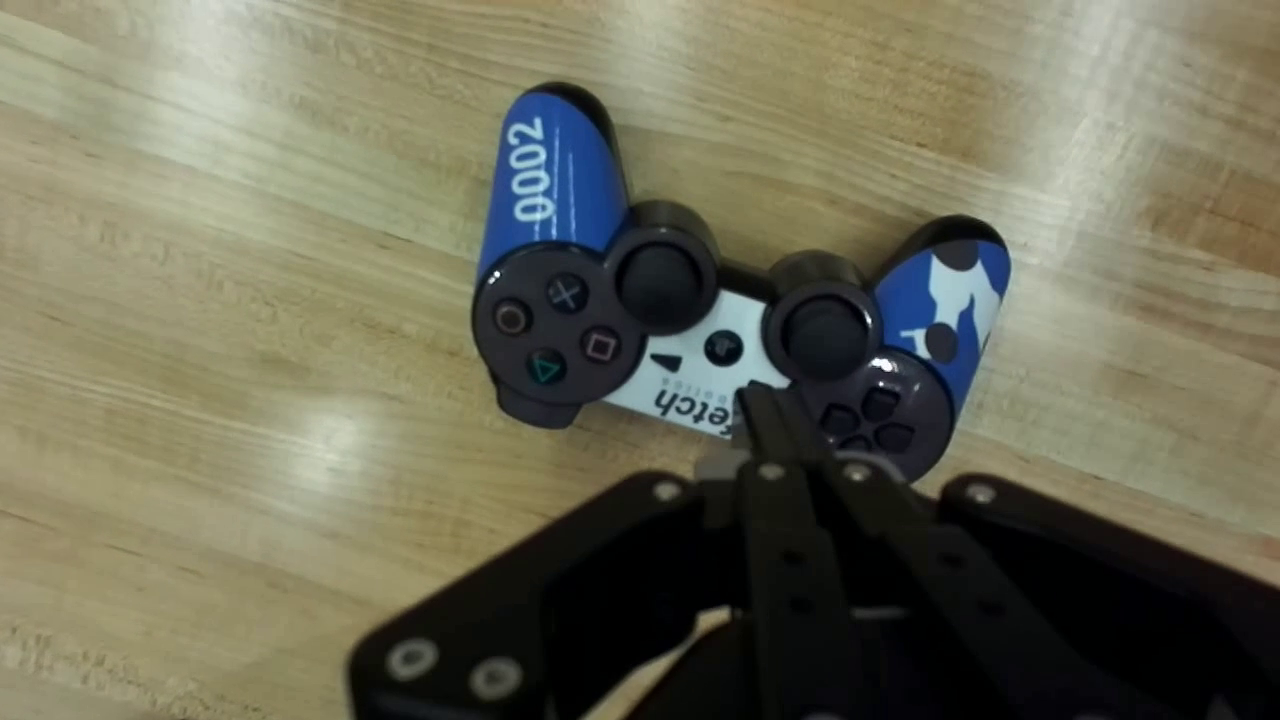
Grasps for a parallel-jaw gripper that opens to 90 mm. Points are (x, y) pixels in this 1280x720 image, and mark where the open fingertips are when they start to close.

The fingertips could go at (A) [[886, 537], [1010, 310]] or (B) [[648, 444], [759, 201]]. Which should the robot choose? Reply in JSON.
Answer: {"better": "B", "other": "slips"}

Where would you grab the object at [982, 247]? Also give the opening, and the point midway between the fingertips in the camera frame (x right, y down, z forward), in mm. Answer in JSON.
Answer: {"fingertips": [[693, 455], [737, 164]], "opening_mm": 90, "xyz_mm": [22, -13, 221]}

